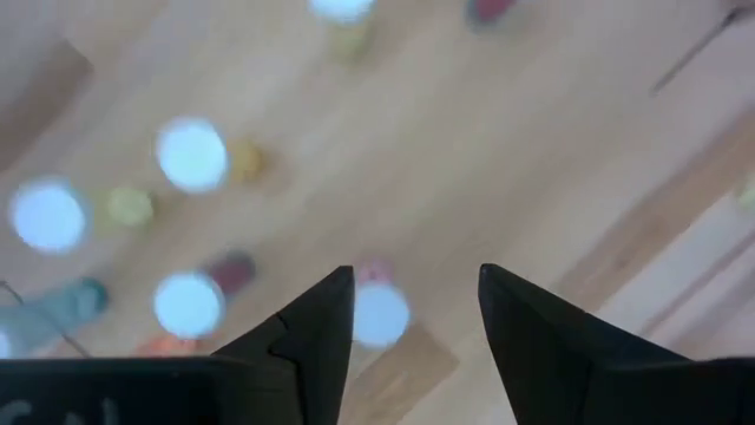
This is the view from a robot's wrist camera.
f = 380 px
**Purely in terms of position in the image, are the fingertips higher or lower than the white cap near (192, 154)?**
In the image, the fingertips appear lower than the white cap near (192, 154).

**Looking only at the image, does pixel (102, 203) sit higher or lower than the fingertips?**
Pixel (102, 203) is higher in the image.

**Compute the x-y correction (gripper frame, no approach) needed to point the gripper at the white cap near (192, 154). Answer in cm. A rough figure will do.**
The gripper should go 8 centimetres to the left and 3 centimetres up.

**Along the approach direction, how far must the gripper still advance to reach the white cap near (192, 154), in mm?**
Around 50 millimetres forward.

